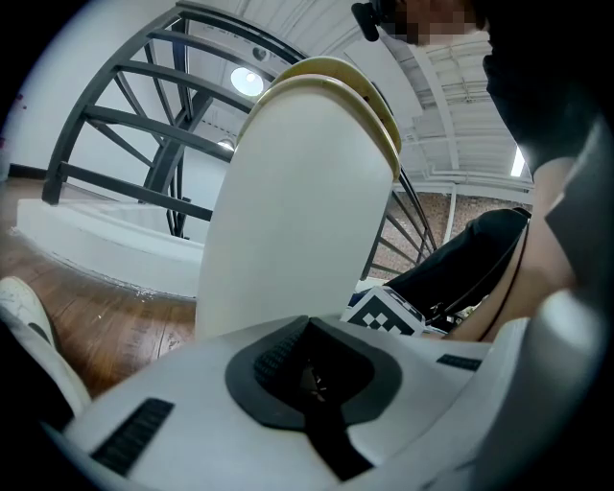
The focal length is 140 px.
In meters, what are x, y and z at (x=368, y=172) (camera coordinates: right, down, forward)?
(0.075, -0.089, 0.159)

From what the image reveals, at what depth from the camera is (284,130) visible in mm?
107

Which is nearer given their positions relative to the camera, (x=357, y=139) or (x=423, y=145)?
(x=357, y=139)

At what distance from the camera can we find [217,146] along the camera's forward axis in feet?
1.174

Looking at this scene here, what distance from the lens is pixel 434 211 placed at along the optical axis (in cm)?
384.0

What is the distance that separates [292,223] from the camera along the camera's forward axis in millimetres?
117

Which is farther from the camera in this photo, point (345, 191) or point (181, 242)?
point (181, 242)

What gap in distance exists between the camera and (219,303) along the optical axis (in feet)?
0.396

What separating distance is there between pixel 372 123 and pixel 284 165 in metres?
0.136

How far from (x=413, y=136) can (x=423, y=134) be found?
294 millimetres

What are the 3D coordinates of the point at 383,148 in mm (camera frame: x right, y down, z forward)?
(105, -135, 167)

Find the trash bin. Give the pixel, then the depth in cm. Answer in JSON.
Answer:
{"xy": [288, 222], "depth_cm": 11.6}

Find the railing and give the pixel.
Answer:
(133, 126)

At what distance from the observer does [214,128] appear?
380.4 cm

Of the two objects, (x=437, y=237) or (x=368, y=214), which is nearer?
(x=368, y=214)

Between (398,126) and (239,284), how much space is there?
4228 mm

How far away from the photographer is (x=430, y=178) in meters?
3.768

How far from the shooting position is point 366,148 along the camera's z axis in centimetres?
14.6

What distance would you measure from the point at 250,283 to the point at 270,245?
3.7 centimetres
